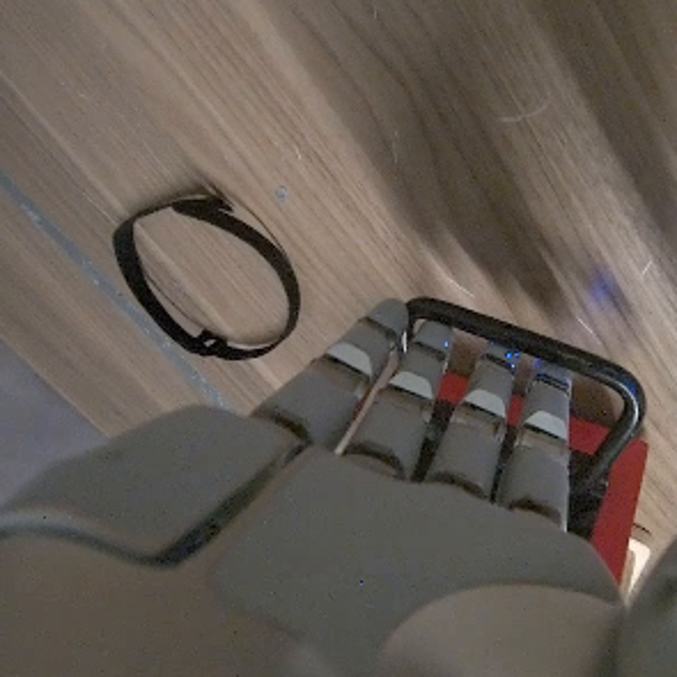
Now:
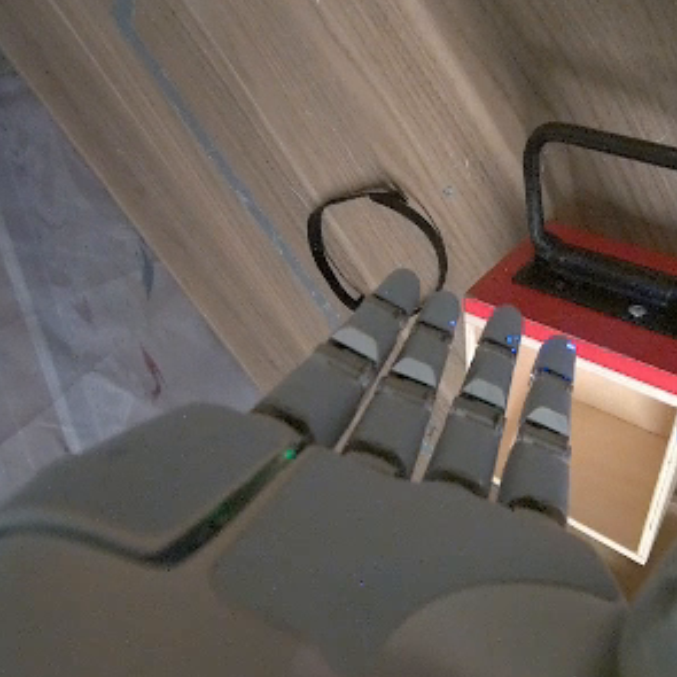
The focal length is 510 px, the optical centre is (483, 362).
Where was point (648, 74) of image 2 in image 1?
[515, 14]
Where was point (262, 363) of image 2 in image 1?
[110, 416]
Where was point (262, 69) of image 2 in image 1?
[9, 38]
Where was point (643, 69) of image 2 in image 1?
[508, 7]
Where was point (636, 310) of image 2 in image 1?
moved
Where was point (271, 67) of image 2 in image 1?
[20, 34]
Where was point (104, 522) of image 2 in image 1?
on the gripper
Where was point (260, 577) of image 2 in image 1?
on the gripper
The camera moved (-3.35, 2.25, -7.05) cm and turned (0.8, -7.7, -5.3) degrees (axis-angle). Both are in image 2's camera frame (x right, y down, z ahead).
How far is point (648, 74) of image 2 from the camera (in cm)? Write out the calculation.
Match in image 1: (515, 14)
Lens distortion: small, but non-square pixels can throw off triangulation
Depth ≈ 23.1 cm
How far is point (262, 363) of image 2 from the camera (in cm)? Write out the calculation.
Match in image 1: (110, 416)
Lens distortion: small
Without the rotation = (110, 416) rotated by (-0.8, 7.7, 5.3) degrees = (203, 390)
Parallax in x = 203 - 262 = -59 px
Pixels from centre = 203 - 483 = -280 px
Depth = (focal length × move right - pixels from centre × move ahead) / parallax = (510 × (-3.35) - (-280) × (-7.05)) / (-59) = (-1708.5 - 1974) / (-59) = -3682.5 / (-59) = 62.4 cm
